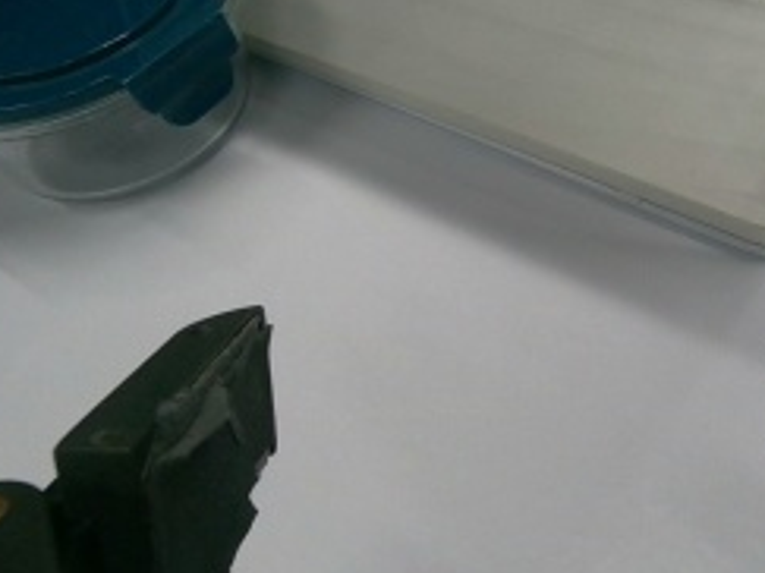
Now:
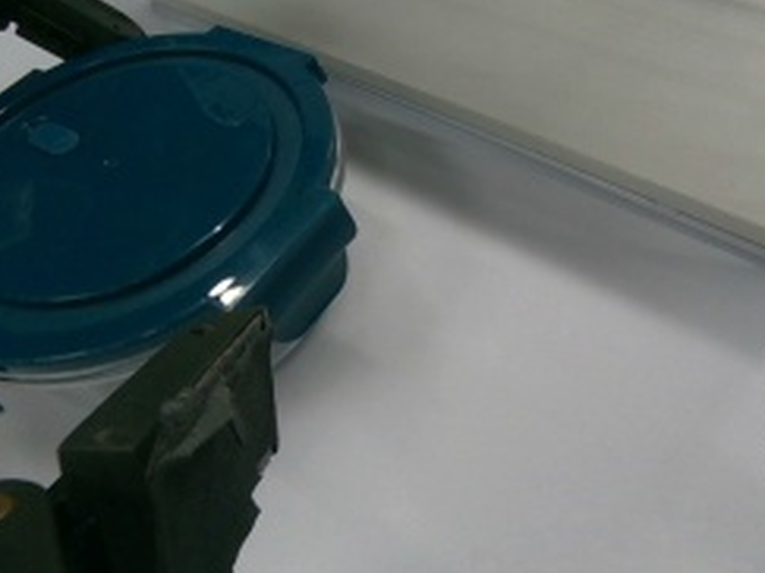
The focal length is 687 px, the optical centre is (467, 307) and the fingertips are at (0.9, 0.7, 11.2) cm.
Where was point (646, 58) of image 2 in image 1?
[610, 47]
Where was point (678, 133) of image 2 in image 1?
[640, 121]
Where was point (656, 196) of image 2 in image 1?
[617, 184]
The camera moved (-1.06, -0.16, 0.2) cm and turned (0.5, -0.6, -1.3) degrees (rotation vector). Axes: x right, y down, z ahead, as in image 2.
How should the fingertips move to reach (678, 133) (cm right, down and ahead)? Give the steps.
Same point in image 1: (640, 121)
Lens distortion: small
With the camera's turn undone = (640, 121) rotated by (-0.5, 0.6, 1.3) degrees = (651, 131)
Shift in x = 651 - 678 = -27 px
Pixels from centre = 651 - 467 = 184 px
Depth = (focal length * move right - pixels from centre * move ahead) / shift = (687 * (-1.06) - 184 * 0.2) / (-27) = (-728.22 - 36.8) / (-27) = -765.02 / (-27) = 28.3 cm
Right of the camera = (x - centre x) * depth / focal length = (678 - 467) * 28.3 / 687 = 8.7 cm
Down from the camera = (y - centre y) * depth / focal length = (133 - 307) * 28.3 / 687 = -7.2 cm
From the fingertips = (right, down, depth) - fingertips = (8.7, -7.2, 28.3) - (0.9, 0.7, 11.2) = (7.8, -7.9, 17.1) cm
If I closed now, would that point be between the fingertips? no
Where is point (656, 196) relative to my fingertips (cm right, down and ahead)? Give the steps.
Same point in image 1: (617, 184)
Lens distortion: small
With the camera's turn undone = (617, 184) rotated by (-0.5, 0.6, 1.3) degrees = (627, 193)
Shift in x = 627 - 656 = -29 px
Pixels from centre = 627 - 467 = 160 px
Depth = (focal length * move right - pixels from centre * move ahead) / shift = (687 * (-1.06) - 160 * 0.2) / (-29) = (-728.22 - 32) / (-29) = -760.22 / (-29) = 26.2 cm
Right of the camera = (x - centre x) * depth / focal length = (656 - 467) * 26.2 / 687 = 7.2 cm
Down from the camera = (y - centre y) * depth / focal length = (196 - 307) * 26.2 / 687 = -4.2 cm
From the fingertips = (right, down, depth) - fingertips = (7.2, -4.2, 26.2) - (0.9, 0.7, 11.2) = (6.3, -4.9, 15.0) cm
If I closed now, would that point be between the fingertips? no
